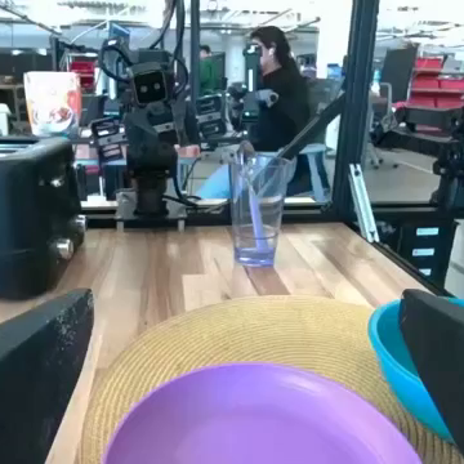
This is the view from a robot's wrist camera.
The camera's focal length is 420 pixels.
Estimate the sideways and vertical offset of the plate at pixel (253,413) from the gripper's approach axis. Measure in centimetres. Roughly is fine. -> 2 cm to the right; 19 cm down
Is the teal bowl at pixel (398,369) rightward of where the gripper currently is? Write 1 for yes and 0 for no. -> 1
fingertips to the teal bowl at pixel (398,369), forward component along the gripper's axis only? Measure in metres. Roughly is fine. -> 0.14 m
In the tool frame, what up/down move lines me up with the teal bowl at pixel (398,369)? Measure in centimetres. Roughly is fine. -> 13 cm down
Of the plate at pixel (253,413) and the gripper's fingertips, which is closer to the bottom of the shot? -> the plate at pixel (253,413)
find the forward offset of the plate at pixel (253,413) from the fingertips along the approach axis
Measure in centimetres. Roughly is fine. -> 16 cm
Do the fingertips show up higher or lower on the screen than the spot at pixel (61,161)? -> lower
